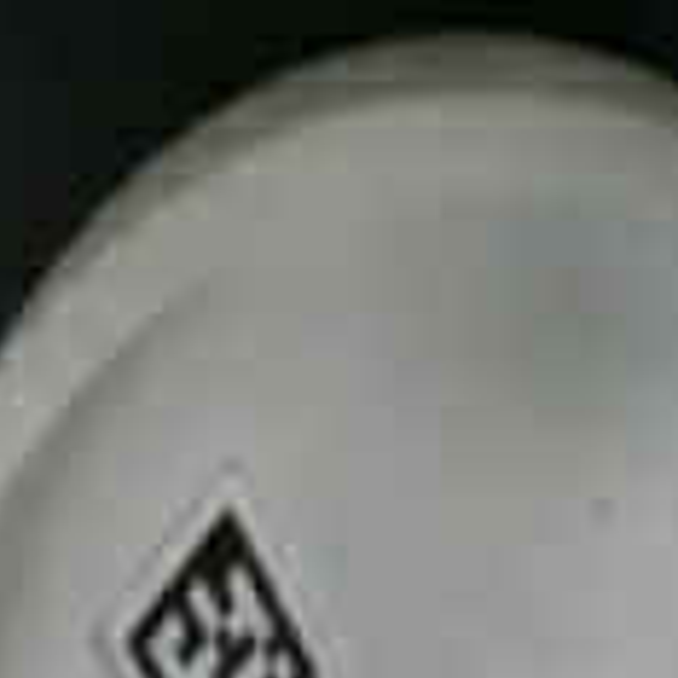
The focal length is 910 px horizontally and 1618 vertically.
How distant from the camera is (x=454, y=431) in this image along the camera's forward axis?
128 mm

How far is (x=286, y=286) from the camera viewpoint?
12.5 cm

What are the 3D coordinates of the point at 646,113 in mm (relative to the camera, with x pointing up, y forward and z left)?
(16, 110, -38)

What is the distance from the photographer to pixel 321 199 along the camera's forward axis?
0.12m

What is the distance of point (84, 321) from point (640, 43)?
76mm

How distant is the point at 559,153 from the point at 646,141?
0.01 metres

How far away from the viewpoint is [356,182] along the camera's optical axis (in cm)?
12.1

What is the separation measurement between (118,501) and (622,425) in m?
0.07

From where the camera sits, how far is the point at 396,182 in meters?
0.12

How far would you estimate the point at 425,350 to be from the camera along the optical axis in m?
0.13

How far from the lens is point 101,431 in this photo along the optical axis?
0.13 m

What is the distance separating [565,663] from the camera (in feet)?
0.44

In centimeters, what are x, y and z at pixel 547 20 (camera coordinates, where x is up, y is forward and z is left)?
(2.4, 12.0, -2.8)

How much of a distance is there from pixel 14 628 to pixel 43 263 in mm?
31

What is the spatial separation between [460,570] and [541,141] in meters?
0.04

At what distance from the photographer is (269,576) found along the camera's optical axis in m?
0.13

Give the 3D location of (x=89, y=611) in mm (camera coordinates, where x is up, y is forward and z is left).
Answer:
(-22, 137, 36)

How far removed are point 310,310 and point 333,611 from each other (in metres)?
0.03
